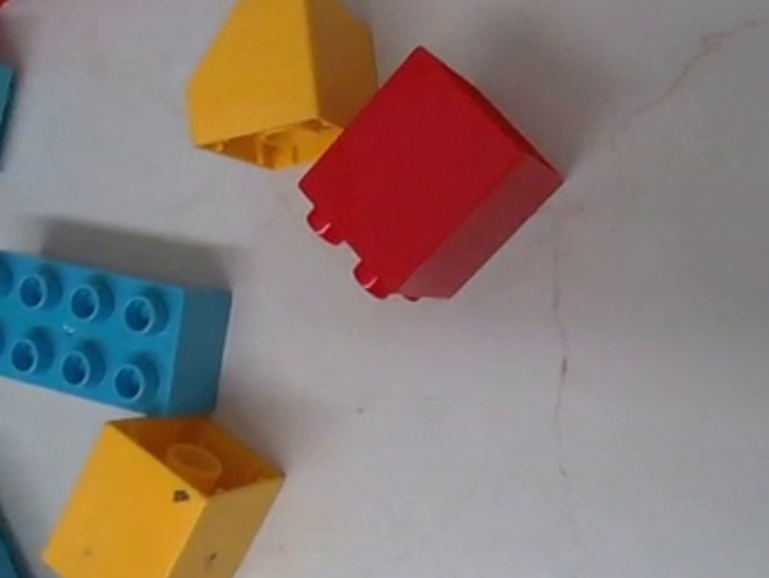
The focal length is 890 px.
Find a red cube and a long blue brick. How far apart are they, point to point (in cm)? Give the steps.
Red cube: at (430, 181), depth ≈ 17.2 cm
Long blue brick: at (124, 340), depth ≈ 21.0 cm
Offset in the image plane ≈ 8.2 cm
Depth offset = 21.0 − 17.2 = 3.8 cm
Distance = √(offset in the image plane² + depth offset²) = √(8.2² + 3.8²) = 9.0 cm
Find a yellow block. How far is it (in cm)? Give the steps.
Position in the image: (169, 502)
Edges: (80, 481), (236, 565)
Size in the image = √((236 − 80)² + (565 − 481)²) = 177 px
True size ≈ 4.1 cm
Distance = focal length × true size / size in the image = 890 × 4.1 / 177 = 20.6 cm
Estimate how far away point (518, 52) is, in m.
0.20
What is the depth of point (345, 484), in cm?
21.4
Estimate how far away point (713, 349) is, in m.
0.19
